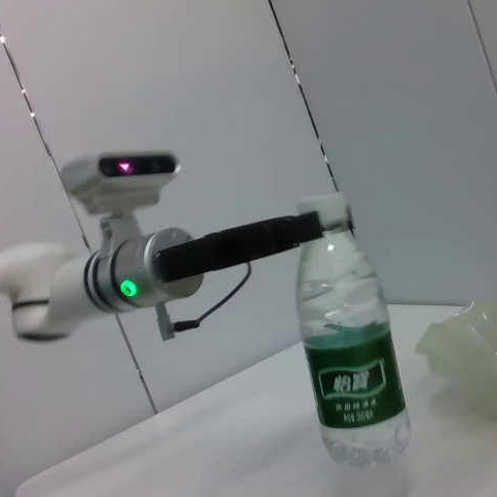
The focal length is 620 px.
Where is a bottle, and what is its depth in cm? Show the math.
Pixel: (342, 310)
Opposite edges: (319, 196), (372, 464)
Size in pixels = √((372 − 319)² + (464 − 196)²) = 273 px
Real size ≈ 18.6 cm
Distance = focal length × real size / size in pixels = 620 × 18.6 / 273 = 42.2 cm
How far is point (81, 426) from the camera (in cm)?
87.0
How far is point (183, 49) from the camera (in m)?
0.949
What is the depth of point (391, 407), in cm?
42.7
